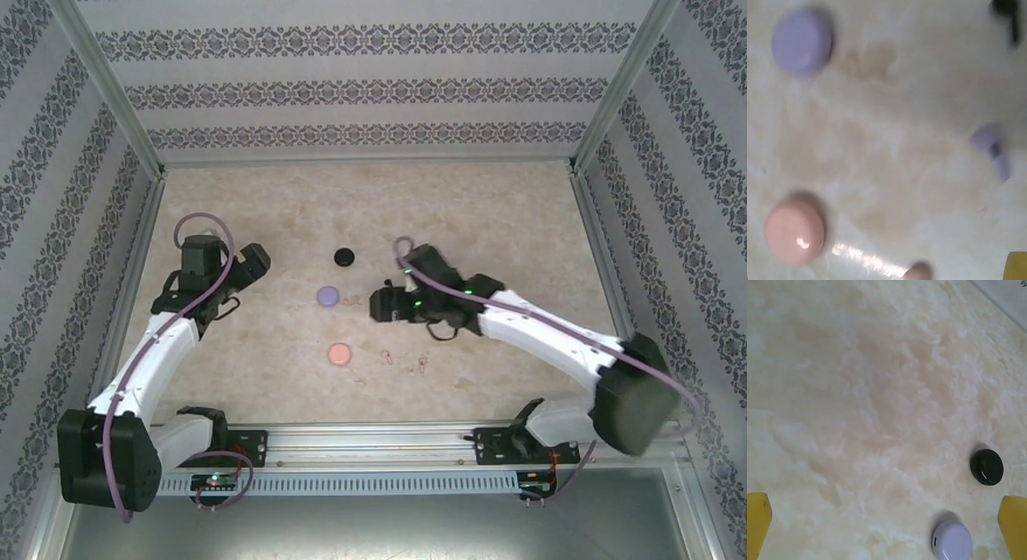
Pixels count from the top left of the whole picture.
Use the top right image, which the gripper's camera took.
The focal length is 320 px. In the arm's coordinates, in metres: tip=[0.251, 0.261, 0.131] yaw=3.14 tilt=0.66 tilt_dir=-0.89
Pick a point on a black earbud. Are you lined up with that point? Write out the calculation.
Black earbud: pixel (1007, 13)
Going straight down, the gripper lands at: (958, 210)
Gap right in the picture ≈ 0.032 m
Gap up in the picture ≈ 0.117 m
Picture right, in the arm's axes = (cos(yaw), sin(yaw)) = (cos(3.14), sin(3.14)) = (-1.000, 0.002)
Picture up, in the arm's axes = (-sin(yaw), cos(yaw)) = (-0.002, -1.000)
Move = gap right * picture right + gap up * picture up = 0.032 * (-1.000, 0.002) + 0.117 * (-0.002, -1.000) = (-0.032, -0.117) m
Goal = tip + move = (0.251, 0.261) + (-0.032, -0.117) = (0.219, 0.144) m
Length of the move = sqrt((-0.032)^2 + (-0.117)^2) = 0.121 m
Lined up (within 0.02 m)? 0.121 >= 0.02, so no
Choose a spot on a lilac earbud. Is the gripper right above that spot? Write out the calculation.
Lilac earbud: pixel (991, 148)
Going straight down, the gripper lands at: (958, 210)
Gap right in the picture ≈ 0.021 m
Gap up in the picture ≈ 0.039 m
Picture right, in the arm's axes = (cos(yaw), sin(yaw)) = (cos(3.14), sin(3.14)) = (-1.000, 0.002)
Picture up, in the arm's axes = (-sin(yaw), cos(yaw)) = (-0.002, -1.000)
Move = gap right * picture right + gap up * picture up = 0.021 * (-1.000, 0.002) + 0.039 * (-0.002, -1.000) = (-0.021, -0.039) m
Goal = tip + move = (0.251, 0.261) + (-0.021, -0.039) = (0.230, 0.222) m
Length of the move = sqrt((-0.021)^2 + (-0.039)^2) = 0.044 m
Lined up (within 0.02 m)? 0.044 >= 0.02, so no
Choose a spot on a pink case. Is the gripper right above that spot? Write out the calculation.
Pink case: pixel (795, 230)
Going straight down, the gripper lands at: (958, 210)
Gap right in the picture ≈ -0.115 m
Gap up in the picture ≈ -0.019 m
Picture right, in the arm's axes = (cos(yaw), sin(yaw)) = (cos(3.14), sin(3.14)) = (-1.000, 0.002)
Picture up, in the arm's axes = (-sin(yaw), cos(yaw)) = (-0.002, -1.000)
Move = gap right * picture right + gap up * picture up = -0.115 * (-1.000, 0.002) + (-0.019) * (-0.002, -1.000) = (0.115, 0.019) m
Goal = tip + move = (0.251, 0.261) + (0.115, 0.019) = (0.366, 0.280) m
Length of the move = sqrt(0.115^2 + 0.019^2) = 0.117 m
Lined up (within 0.02 m)? 0.117 >= 0.02, so no
